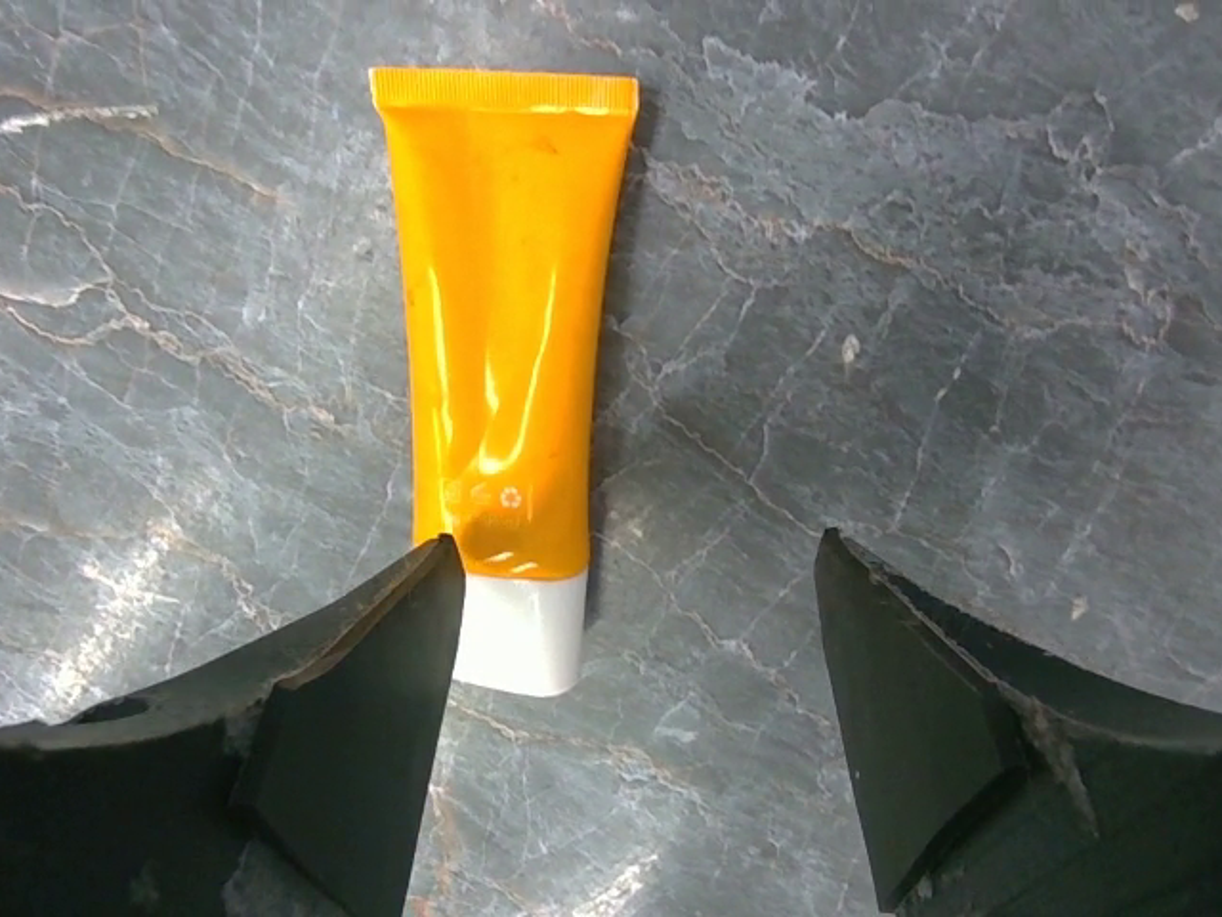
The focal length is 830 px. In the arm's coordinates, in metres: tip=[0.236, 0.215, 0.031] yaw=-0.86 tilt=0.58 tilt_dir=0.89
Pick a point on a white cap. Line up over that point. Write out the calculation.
White cap: at (524, 612)
Where the gripper would land: (652, 506)
Gap right in the picture ≈ -0.024 m
Gap up in the picture ≈ -0.017 m
Picture right, in the arm's axes = (cos(yaw), sin(yaw)) = (cos(-0.86), sin(-0.86)) = (0.652, -0.758)
Picture up, in the arm's axes = (-sin(yaw), cos(yaw)) = (0.758, 0.652)
Move = gap right × picture right + gap up × picture up = -0.024 × (0.652, -0.758) + (-0.017) × (0.758, 0.652) = (-0.029, 0.007) m
Goal = tip + move = (0.236, 0.215) + (-0.029, 0.007) = (0.207, 0.222) m
Distance to move = √((-0.029)² + 0.007²) = 0.030 m
Already lined up (within 0.02 m)? 0.030 ≥ 0.02, so no
